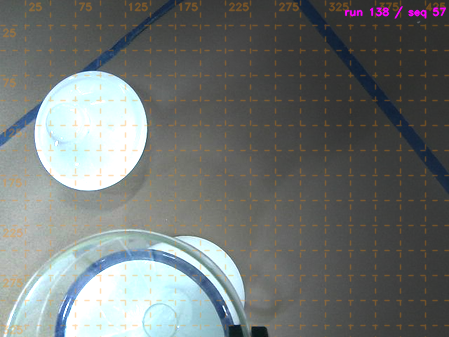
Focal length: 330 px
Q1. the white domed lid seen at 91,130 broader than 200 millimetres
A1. No.

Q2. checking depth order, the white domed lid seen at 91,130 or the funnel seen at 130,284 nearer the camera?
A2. The funnel.

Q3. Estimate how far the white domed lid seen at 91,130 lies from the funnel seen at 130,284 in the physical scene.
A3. 139 millimetres.

